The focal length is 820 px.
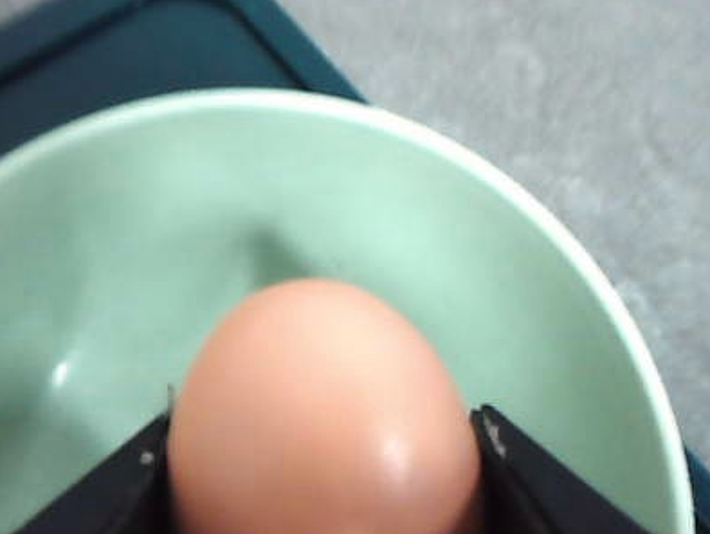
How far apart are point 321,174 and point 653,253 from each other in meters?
0.108

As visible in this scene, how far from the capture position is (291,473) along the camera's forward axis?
9.7 centimetres

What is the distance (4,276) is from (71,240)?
0.014m

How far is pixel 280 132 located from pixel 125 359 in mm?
65

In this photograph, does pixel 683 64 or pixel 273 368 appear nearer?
pixel 273 368

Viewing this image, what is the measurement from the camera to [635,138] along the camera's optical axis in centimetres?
23.2

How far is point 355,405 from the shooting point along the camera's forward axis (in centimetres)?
10.0

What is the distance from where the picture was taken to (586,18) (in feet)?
0.797

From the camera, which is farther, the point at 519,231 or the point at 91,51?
the point at 91,51

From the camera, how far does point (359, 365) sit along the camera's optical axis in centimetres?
10.3

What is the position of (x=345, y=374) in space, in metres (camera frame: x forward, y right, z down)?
(0.102, -0.001, 0.013)

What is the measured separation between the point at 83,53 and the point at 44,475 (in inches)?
4.17

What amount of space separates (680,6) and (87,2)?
173 mm

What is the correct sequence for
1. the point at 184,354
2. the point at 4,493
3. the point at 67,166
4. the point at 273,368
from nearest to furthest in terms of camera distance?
the point at 273,368
the point at 67,166
the point at 4,493
the point at 184,354

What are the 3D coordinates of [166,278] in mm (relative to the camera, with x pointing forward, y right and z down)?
(175, -40, 3)

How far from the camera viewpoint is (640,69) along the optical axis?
0.240 meters

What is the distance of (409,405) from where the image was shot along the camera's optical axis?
0.103 meters

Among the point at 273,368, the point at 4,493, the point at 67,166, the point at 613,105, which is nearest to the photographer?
the point at 273,368

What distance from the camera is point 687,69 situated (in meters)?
0.242

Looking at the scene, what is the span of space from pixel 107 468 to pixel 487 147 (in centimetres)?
14.8

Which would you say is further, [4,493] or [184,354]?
[184,354]

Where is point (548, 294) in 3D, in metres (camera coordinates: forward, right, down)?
(0.148, 0.035, 0.005)

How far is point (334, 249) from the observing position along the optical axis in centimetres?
17.0
